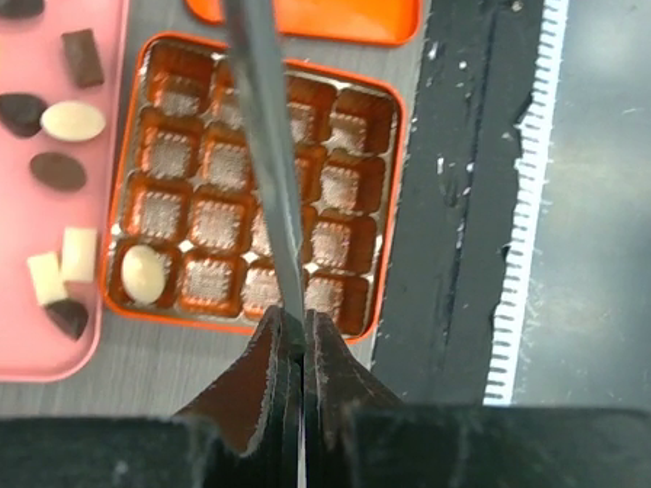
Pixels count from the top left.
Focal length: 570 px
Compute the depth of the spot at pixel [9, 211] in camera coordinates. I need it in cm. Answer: About 37.8cm from the camera.
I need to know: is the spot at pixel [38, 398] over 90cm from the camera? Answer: no
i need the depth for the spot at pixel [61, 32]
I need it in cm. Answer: 39.1cm from the camera.
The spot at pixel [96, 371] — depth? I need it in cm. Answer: It's 39.2cm away.
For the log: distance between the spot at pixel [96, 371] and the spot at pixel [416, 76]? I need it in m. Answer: I get 0.334m.
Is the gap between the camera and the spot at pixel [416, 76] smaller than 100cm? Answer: yes
